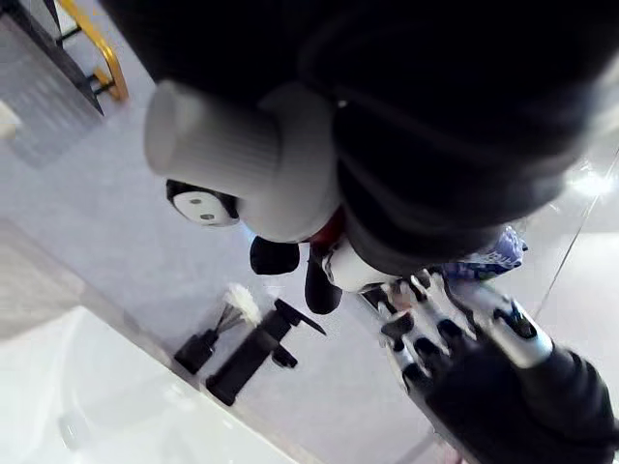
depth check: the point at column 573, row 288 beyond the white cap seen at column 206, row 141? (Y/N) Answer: Y
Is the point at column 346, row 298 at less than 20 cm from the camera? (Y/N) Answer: N
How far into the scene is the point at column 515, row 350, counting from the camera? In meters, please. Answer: Estimated at 0.125 m.
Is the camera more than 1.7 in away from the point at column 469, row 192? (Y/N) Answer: Y
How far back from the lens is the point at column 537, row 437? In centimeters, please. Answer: The point at column 537, row 437 sits about 13.2 cm away.
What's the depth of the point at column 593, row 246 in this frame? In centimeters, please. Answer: 84.7 cm or so.
